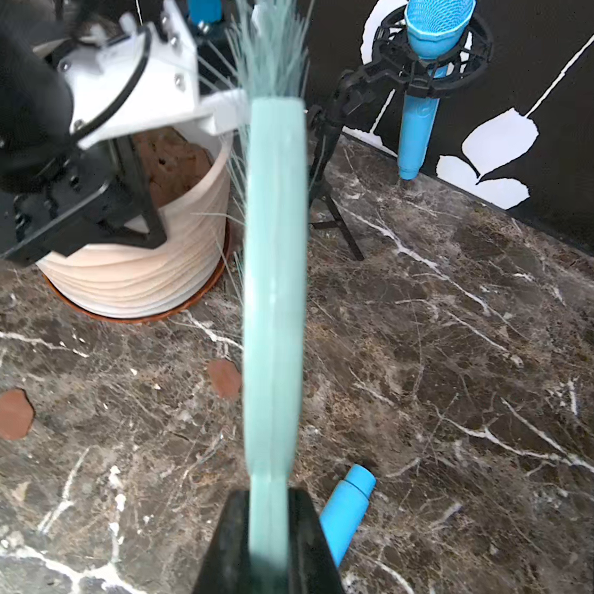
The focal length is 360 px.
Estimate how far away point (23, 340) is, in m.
0.37
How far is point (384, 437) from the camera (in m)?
0.38
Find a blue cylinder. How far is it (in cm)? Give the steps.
Pixel: (345, 508)
Edge pixels: (326, 504), (360, 522)
Size in the image = sqrt((360 - 326)^2 + (522 - 504)^2) = 38 px
Physical size ≈ 3.3 cm
Distance from the camera = focal length * physical size / size in the image = 360 * 3.3 / 38 = 31.3 cm
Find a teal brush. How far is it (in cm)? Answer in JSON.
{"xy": [285, 230], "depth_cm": 6.0}
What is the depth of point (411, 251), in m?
0.49
